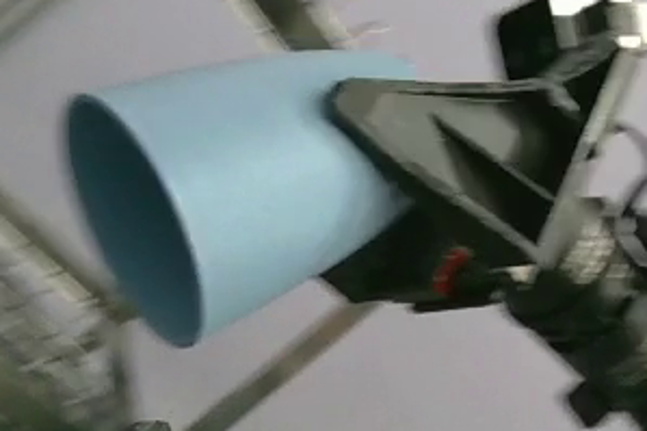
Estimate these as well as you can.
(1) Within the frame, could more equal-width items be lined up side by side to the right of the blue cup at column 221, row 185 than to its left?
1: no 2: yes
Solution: 2: yes
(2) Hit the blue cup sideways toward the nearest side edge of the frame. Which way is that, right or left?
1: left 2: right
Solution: 1: left
